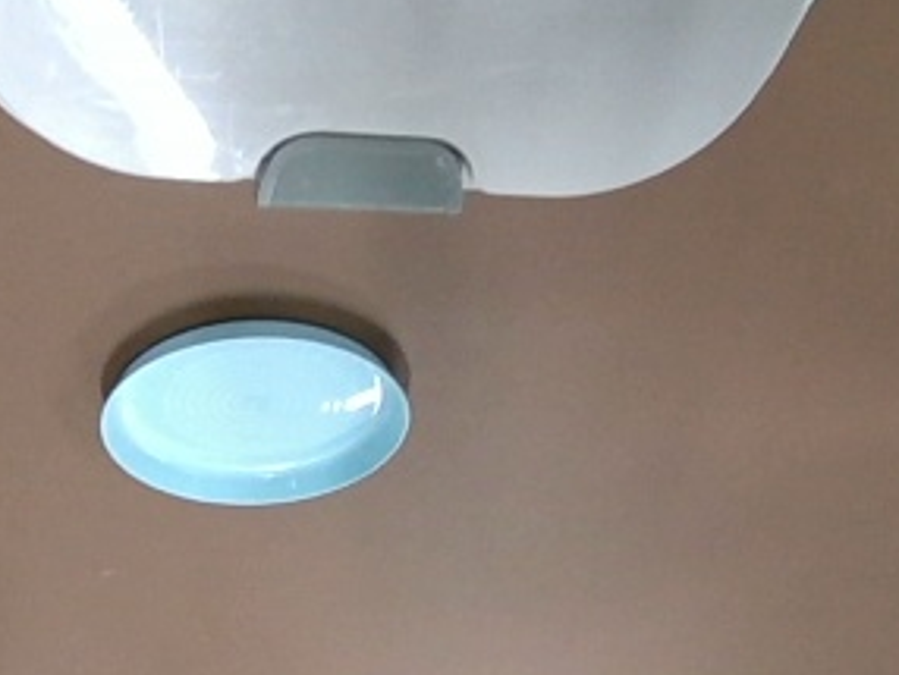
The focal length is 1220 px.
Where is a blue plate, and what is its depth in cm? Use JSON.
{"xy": [243, 412], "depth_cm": 74.1}
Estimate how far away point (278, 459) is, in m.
0.788
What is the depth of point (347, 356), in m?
0.694
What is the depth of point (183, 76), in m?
0.334
